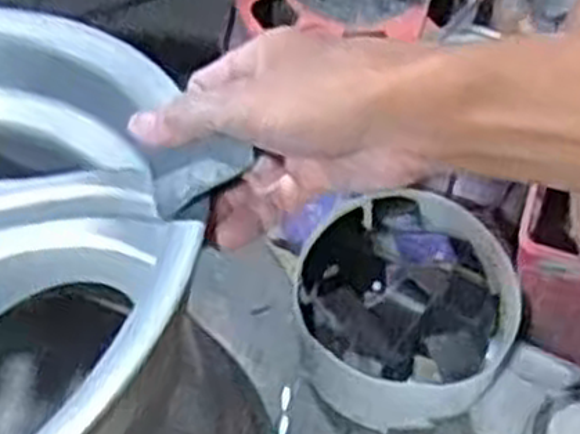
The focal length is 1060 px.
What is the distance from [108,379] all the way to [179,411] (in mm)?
195

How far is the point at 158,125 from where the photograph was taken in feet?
1.55

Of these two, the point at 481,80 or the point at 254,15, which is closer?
the point at 481,80

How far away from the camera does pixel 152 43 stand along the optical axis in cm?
93.7

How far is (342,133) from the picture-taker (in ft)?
1.39

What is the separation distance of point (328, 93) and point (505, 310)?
1.223 feet

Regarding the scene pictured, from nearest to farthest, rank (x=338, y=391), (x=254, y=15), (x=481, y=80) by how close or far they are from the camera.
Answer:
(x=481, y=80), (x=338, y=391), (x=254, y=15)

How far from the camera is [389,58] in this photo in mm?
417

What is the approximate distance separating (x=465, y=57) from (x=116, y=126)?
0.25 m

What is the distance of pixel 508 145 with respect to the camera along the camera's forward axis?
1.357ft

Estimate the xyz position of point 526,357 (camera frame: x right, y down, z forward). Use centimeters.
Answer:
(17.3, 10.3, 77.3)

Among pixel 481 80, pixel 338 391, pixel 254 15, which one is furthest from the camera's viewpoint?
pixel 254 15

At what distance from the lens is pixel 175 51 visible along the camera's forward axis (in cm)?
93.2

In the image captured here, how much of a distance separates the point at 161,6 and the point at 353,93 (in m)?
0.57

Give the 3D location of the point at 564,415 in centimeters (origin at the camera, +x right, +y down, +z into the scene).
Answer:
(18.8, 13.7, 72.3)

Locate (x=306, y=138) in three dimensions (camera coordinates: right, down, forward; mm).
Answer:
(7, -31, 429)

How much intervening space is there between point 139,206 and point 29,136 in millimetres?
165

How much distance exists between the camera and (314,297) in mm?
762

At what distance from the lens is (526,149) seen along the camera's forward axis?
414 millimetres

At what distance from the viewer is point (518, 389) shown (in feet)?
2.53

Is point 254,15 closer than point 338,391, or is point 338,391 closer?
point 338,391

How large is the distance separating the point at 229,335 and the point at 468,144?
0.42 meters
